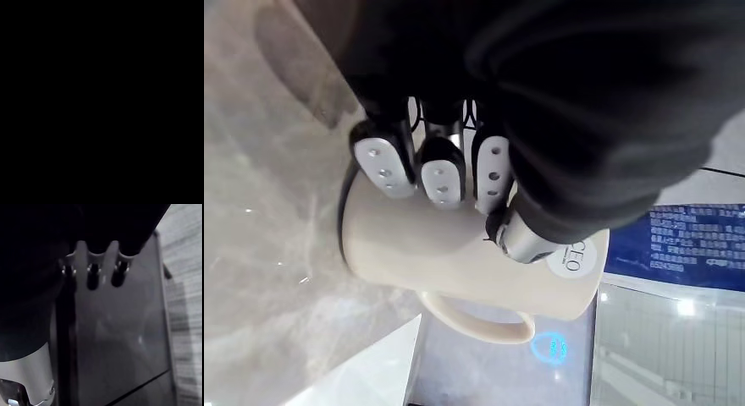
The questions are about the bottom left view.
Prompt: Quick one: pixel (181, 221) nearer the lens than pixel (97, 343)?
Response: No

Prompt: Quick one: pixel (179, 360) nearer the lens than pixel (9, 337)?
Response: No

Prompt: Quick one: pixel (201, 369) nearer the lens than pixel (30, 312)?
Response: No

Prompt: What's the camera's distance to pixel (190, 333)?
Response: Approximately 0.587 m

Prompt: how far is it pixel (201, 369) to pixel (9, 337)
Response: Approximately 0.666 m

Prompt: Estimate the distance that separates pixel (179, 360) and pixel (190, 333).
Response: Approximately 0.114 m

